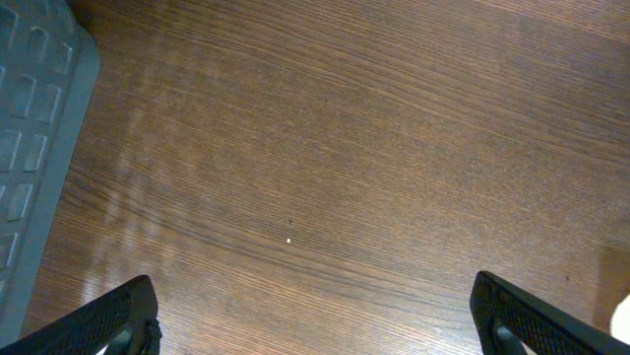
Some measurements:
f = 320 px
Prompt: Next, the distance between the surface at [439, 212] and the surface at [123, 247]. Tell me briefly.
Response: 27.4 cm or so.

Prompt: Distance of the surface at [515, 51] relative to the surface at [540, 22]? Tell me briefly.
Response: Straight line: 3.5 cm.

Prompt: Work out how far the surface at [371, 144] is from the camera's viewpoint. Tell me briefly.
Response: Close to 27.4 cm.

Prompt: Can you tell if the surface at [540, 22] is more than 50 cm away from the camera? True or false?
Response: False.

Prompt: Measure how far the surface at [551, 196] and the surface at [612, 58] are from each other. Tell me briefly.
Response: 13.0 cm or so.

